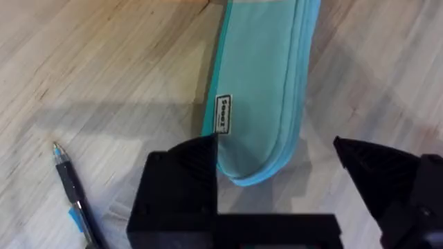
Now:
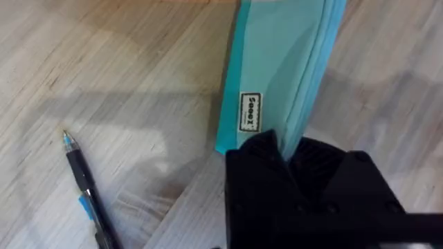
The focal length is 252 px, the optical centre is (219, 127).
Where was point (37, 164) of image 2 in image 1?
[27, 177]
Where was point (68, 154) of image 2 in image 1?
[57, 166]
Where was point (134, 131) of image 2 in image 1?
[125, 141]
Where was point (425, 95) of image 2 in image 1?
[413, 100]
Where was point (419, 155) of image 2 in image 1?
hidden
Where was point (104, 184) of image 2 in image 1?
[95, 195]
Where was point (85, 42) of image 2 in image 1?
[76, 54]
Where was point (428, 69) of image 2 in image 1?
[416, 75]
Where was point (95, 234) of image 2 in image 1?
[85, 247]
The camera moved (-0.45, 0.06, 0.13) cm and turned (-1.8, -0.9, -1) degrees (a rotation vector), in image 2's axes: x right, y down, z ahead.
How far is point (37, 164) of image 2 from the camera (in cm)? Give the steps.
In image 1: (27, 177)
Lens distortion: small
With the camera's turn undone = (27, 177) rotated by (1.8, 0.9, 1) degrees = (33, 165)
Shift in x = 33 - 37 = -4 px, too small to triangulate
Depth ≈ 20.6 cm
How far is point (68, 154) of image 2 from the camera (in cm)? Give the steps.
In image 1: (57, 166)
Lens distortion: small
With the camera's turn undone = (57, 166) rotated by (1.8, 0.9, 1) degrees = (63, 155)
Shift in x = 63 - 68 = -5 px, too small to triangulate
Depth ≈ 20.5 cm
